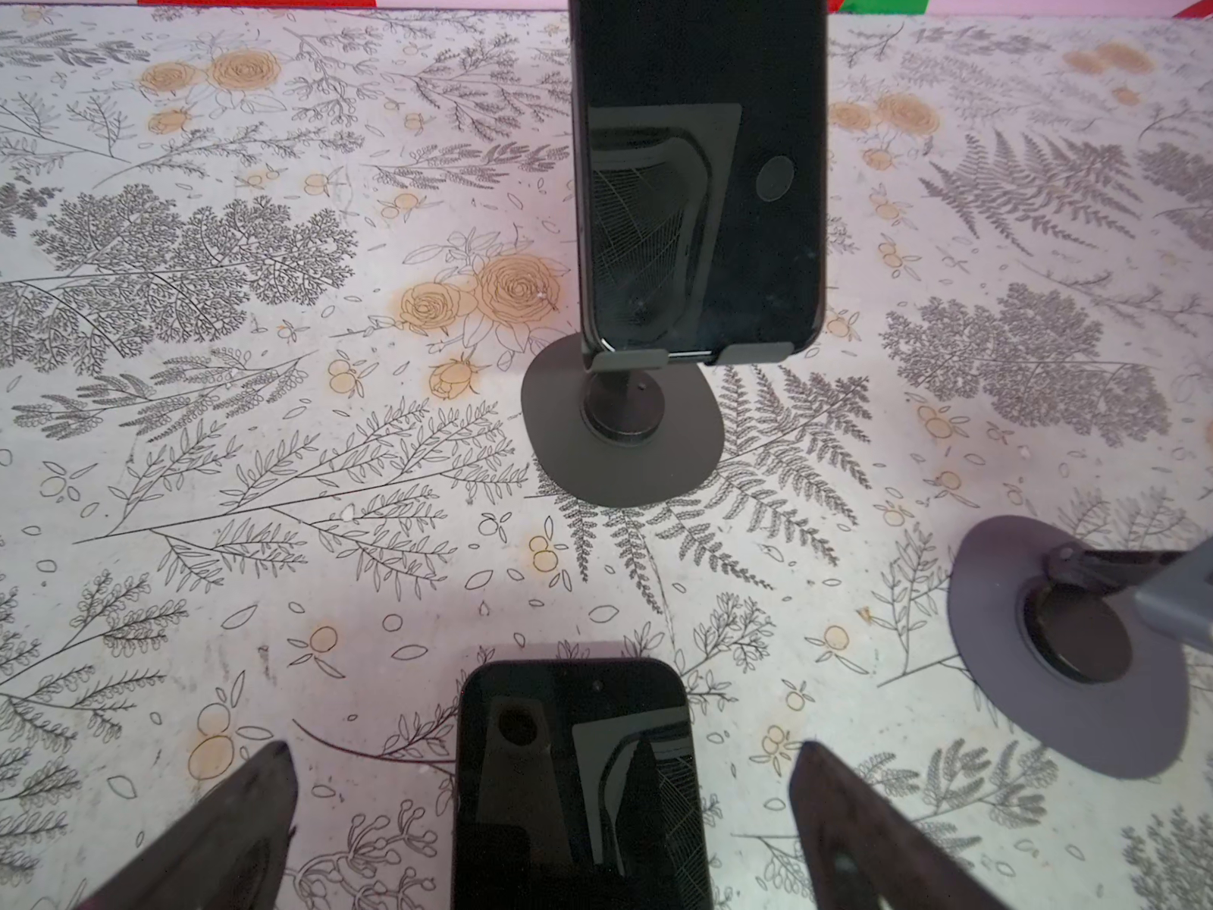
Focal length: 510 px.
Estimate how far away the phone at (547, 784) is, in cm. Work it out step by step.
True span ≈ 7.1 cm
Opposite edges: (457, 784), (697, 784)
Span in pixels = 697 − 457 = 240 px
Depth = focal length × true span / span in pixels = 510 × 7.1 / 240 = 15.1 cm
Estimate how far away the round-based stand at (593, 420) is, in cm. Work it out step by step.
True span ≈ 8.1 cm
Opposite edges: (522, 402), (720, 454)
Span in pixels = √((720 − 522)² + (454 − 402)²) = 205 px
Depth = focal length × true span / span in pixels = 510 × 8.1 / 205 = 20.2 cm
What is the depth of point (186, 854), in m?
0.07
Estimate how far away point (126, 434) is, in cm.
19.0
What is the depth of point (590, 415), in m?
0.20
